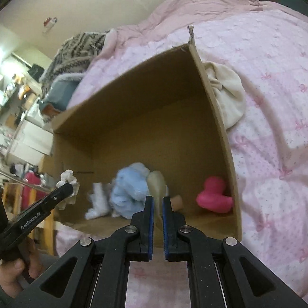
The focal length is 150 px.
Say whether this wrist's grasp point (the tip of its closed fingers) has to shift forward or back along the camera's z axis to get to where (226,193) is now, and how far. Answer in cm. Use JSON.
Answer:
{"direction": "forward", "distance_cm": 4.0}

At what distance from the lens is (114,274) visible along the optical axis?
1.71 inches

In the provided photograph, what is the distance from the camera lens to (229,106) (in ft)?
0.686

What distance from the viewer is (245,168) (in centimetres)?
17.6

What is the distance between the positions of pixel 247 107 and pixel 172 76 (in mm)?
146

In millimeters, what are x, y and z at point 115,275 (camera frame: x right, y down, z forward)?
(-17, 50, 43)

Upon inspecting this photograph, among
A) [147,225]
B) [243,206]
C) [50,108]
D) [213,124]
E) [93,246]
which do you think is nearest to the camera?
[93,246]

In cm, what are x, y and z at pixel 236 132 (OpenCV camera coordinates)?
(13.0, -3.6, 20.4)

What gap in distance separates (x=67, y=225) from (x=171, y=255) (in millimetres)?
221

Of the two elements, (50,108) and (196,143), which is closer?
(196,143)

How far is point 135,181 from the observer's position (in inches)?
7.34

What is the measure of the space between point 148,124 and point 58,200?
0.186 m

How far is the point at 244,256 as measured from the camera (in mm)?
48

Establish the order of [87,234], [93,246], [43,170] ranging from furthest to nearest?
[43,170]
[87,234]
[93,246]

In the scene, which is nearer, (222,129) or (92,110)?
(222,129)

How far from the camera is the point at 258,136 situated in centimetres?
18.4

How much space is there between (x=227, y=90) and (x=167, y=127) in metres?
0.127

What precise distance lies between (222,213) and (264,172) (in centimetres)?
8.7

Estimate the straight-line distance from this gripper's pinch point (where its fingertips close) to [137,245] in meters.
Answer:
0.060

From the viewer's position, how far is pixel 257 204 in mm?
139

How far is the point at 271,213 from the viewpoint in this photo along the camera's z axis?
0.122m

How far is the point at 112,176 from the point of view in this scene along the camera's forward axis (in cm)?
28.0

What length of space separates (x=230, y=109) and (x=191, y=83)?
8.3 centimetres

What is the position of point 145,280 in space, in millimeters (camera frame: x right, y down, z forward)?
(-15, 200, 168)

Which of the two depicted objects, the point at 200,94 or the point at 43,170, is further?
the point at 43,170

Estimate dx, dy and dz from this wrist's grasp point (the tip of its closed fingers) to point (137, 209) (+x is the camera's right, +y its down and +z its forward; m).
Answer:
(-0.030, 0.037, 0.081)

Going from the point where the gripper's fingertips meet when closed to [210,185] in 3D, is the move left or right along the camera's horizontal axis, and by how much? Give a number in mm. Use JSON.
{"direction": "right", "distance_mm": 63}
